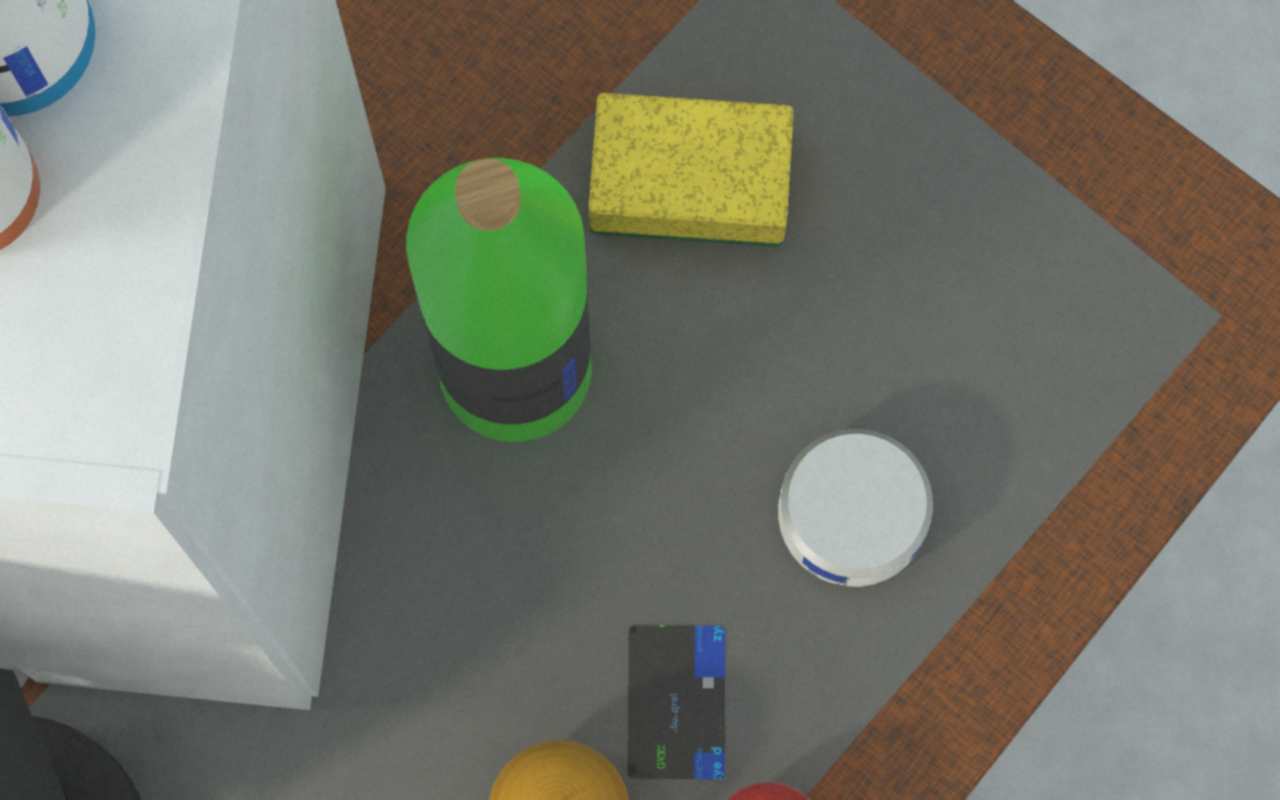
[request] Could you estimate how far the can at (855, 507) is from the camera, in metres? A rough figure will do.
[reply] 1.5
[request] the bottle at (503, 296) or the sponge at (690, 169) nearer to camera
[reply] bottle
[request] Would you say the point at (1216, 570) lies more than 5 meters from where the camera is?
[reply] no
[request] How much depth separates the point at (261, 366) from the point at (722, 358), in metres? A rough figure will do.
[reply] 0.4
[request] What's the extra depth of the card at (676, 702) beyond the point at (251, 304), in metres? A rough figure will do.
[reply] 0.3
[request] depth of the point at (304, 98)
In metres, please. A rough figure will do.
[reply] 1.3
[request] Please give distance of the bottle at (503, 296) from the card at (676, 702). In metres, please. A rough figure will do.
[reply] 0.3
